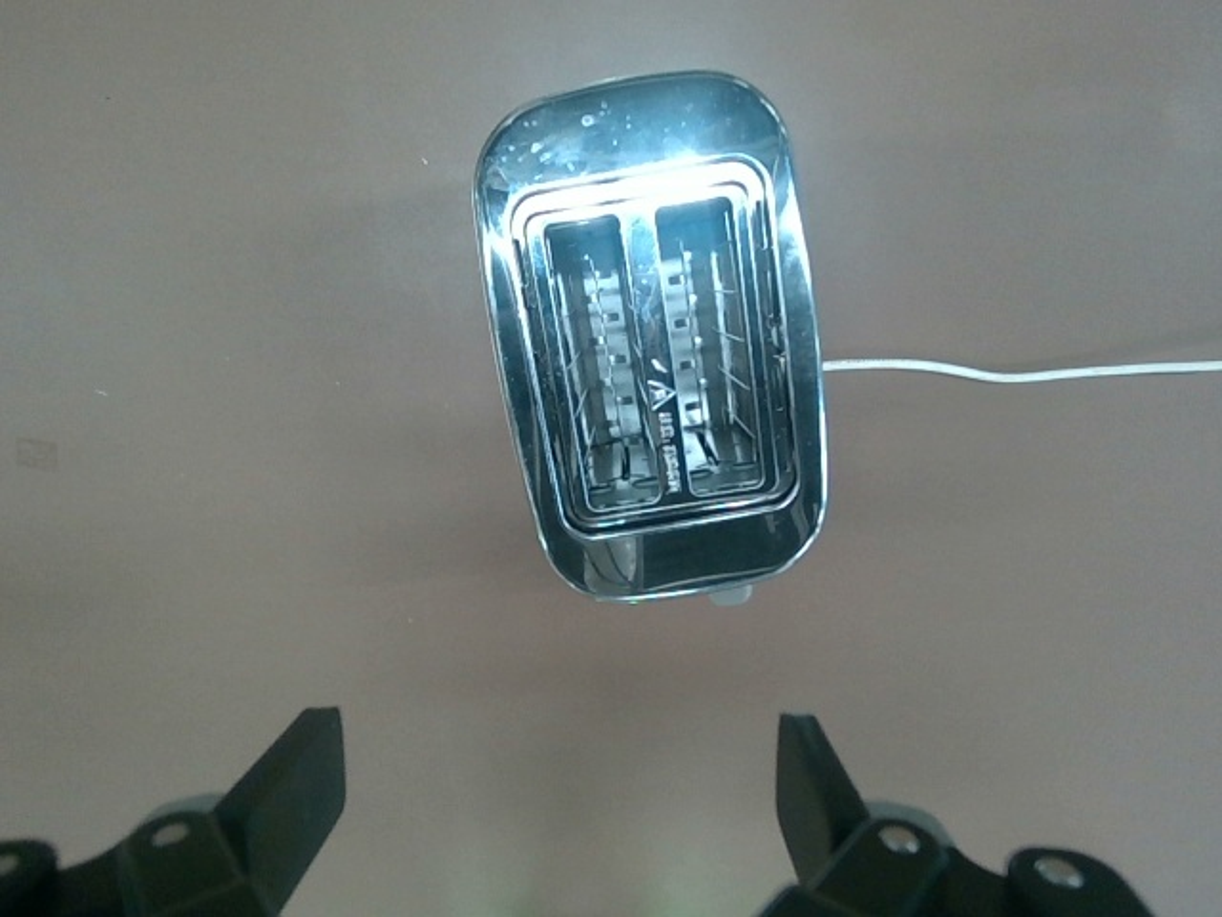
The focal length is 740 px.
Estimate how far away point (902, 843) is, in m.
0.10
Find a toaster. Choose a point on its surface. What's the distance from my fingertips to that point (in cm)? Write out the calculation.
Where the fingertips would meet: at (567, 730), depth: about 16.4 cm
Toaster: at (650, 323), depth: about 35.6 cm
Ahead = object depth - fingertip depth = 35.6 - 16.4 = 19.2 cm
Right of the fingertips: about 2.7 cm
Down from the fingertips: about -12.6 cm
Total distance = sqrt(ahead^2 + right^2 + down^2) = sqrt(19.2^2 + 2.7^2 + (-12.6)^2) = 23.1 cm
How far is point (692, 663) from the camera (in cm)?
58.9
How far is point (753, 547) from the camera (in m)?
0.38
